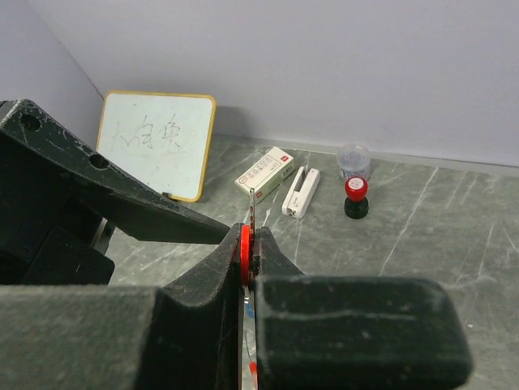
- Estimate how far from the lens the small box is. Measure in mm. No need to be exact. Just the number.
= 614
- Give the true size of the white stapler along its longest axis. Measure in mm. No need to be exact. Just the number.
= 100
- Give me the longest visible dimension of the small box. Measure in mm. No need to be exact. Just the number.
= 112
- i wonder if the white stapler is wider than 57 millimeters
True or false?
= False
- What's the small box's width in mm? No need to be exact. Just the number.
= 61
